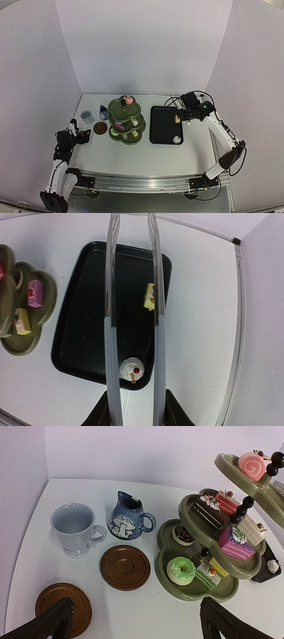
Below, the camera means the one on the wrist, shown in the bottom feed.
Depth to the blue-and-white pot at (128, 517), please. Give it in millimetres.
About 341 millimetres from the camera.
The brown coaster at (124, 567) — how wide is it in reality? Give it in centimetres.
roughly 10.9 centimetres
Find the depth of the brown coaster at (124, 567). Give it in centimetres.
Looks like 32.0 centimetres.
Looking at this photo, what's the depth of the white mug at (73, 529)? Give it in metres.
Close to 0.312 metres.
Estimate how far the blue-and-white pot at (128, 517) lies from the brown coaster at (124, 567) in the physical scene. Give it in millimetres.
Estimated: 111 millimetres.
